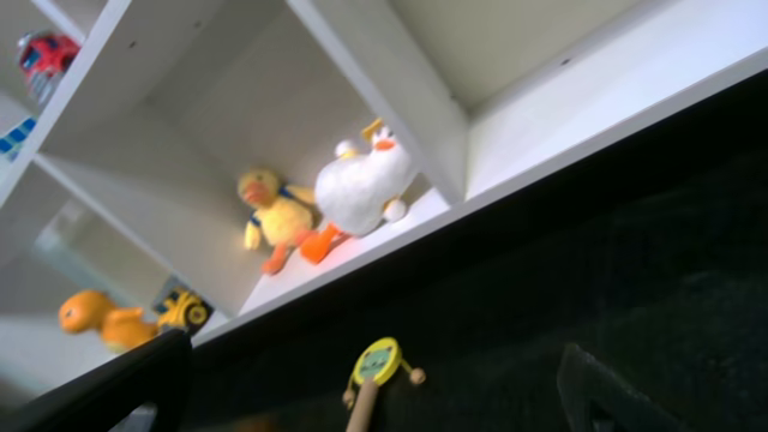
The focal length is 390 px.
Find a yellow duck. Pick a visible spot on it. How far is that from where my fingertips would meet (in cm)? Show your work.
Where the fingertips would meet: pixel (383, 340), depth ≈ 9.9 cm
Yellow duck: pixel (281, 217), depth ≈ 49.0 cm
Ahead = object depth - fingertip depth = 49.0 - 9.9 = 39.1 cm
Right of the fingertips ≈ -12.5 cm
Down from the fingertips ≈ -3.3 cm
Distance = √(ahead² + right² + down²) = √(39.1² + (-12.5)² + (-3.3)²) = 41.2 cm
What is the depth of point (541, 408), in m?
0.238
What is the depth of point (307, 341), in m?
0.498
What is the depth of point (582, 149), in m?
0.266
